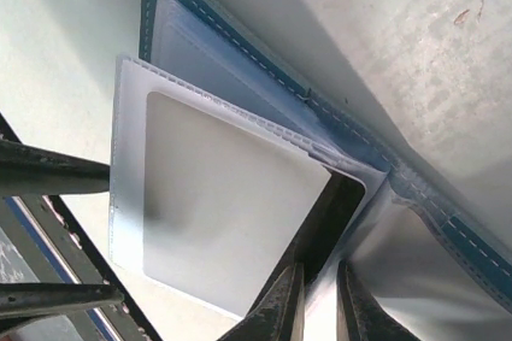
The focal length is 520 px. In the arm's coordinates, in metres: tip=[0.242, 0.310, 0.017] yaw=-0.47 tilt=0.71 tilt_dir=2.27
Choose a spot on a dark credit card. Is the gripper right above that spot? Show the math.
Dark credit card: pixel (325, 229)
Spot straight below the gripper: (332, 264)
Gap right in the image ≈ 0.004 m
Gap up in the image ≈ 0.022 m
Image right, in the arm's axes = (cos(yaw), sin(yaw)) = (cos(-0.47), sin(-0.47)) = (0.892, -0.453)
Image up, in the arm's axes = (-sin(yaw), cos(yaw)) = (0.453, 0.892)
Move = gap right * image right + gap up * image up = 0.004 * (0.892, -0.453) + 0.022 * (0.453, 0.892) = (0.014, 0.018) m
Goal = tip + move = (0.242, 0.310) + (0.014, 0.018) = (0.256, 0.328) m
Length of the move = sqrt(0.014^2 + 0.018^2) = 0.023 m
Lined up (within 0.02 m)? 0.023 >= 0.02, so no
